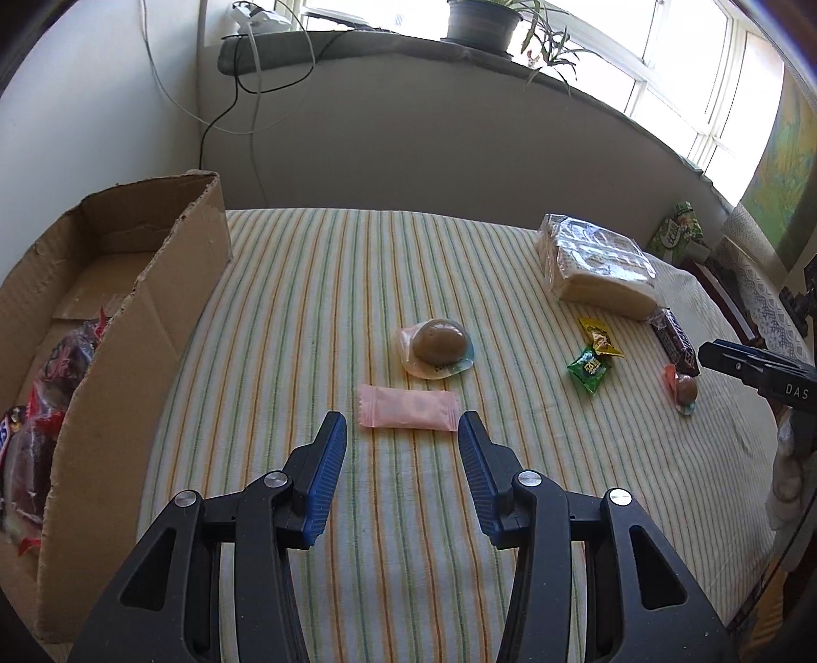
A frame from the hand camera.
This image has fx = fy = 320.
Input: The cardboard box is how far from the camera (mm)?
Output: Maybe 103mm.
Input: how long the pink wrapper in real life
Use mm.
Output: Looks like 49mm.
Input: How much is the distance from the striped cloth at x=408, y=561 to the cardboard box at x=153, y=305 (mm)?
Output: Looks like 149mm.
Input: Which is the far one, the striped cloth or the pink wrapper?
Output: Probably the pink wrapper.
